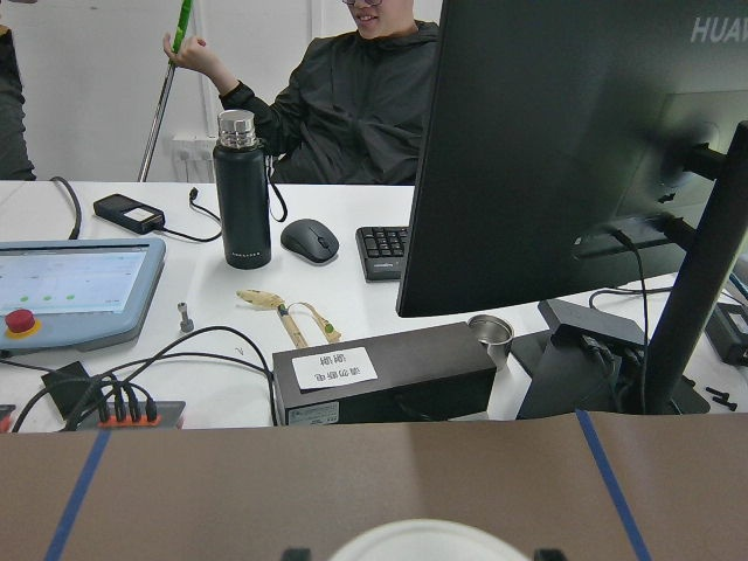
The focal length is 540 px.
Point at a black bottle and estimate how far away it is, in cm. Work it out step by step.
Location: (237, 152)
Edge pixels: (233, 110), (251, 267)
Size in the image = sqrt((251 - 233)^2 + (267 - 110)^2) = 158 px
Real size: about 22.8 cm
Distance from the camera = focal length * real size / size in the image = 540 * 22.8 / 158 = 77.9 cm
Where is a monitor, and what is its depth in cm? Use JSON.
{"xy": [575, 111], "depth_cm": 43.2}
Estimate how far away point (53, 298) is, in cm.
69.0
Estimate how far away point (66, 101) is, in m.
2.07
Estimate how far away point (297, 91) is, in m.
1.41
